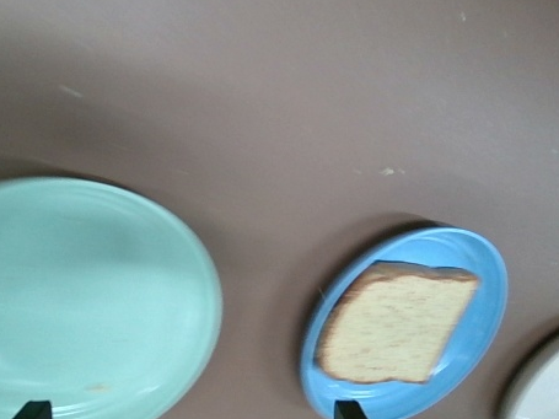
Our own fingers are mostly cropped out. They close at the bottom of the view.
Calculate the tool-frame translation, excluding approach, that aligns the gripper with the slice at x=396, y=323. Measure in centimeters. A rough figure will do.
right 15 cm; down 3 cm
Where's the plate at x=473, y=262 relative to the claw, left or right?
right
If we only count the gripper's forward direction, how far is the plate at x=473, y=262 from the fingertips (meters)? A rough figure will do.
~0.24 m
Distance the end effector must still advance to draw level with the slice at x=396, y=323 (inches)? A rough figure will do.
~8 in
